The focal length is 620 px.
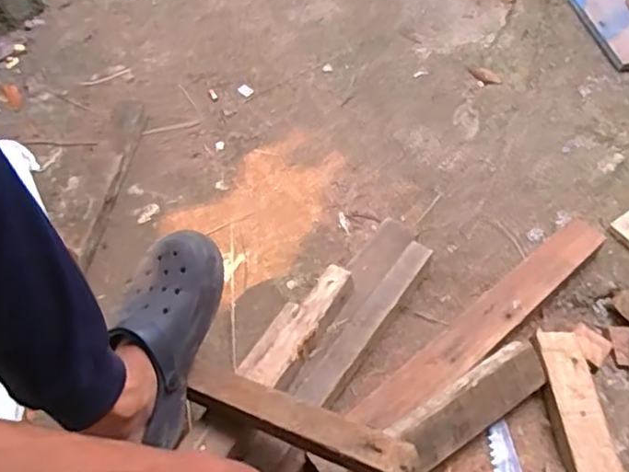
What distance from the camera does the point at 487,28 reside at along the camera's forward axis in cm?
135.2

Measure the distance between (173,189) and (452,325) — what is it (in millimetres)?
530

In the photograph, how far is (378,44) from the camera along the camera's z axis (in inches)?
51.60

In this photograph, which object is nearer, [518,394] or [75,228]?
[518,394]

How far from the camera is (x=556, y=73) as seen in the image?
1.253 m

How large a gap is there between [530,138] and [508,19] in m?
0.359

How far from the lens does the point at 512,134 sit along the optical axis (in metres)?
1.161

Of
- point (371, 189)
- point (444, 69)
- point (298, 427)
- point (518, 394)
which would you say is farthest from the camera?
point (444, 69)

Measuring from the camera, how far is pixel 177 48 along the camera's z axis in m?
1.294

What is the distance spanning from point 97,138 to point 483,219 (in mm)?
717

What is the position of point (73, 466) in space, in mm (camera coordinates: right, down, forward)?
(-161, 151, 427)

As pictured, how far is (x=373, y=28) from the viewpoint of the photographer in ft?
4.360

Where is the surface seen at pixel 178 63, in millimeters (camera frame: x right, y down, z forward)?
(-290, -370, 1279)

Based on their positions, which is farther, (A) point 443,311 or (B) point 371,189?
(B) point 371,189

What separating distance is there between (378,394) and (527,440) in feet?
0.678

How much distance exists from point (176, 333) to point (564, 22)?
1107 mm

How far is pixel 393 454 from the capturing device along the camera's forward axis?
66.9 cm

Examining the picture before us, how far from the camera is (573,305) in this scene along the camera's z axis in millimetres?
1011

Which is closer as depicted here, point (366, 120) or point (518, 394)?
point (518, 394)

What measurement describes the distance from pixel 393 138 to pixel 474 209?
204mm

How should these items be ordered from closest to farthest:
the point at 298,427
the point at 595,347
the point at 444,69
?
the point at 298,427, the point at 595,347, the point at 444,69

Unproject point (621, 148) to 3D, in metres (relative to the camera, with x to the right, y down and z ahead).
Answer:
(0.570, -0.165, 1.152)

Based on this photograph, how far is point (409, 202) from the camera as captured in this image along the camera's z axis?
3.579 ft
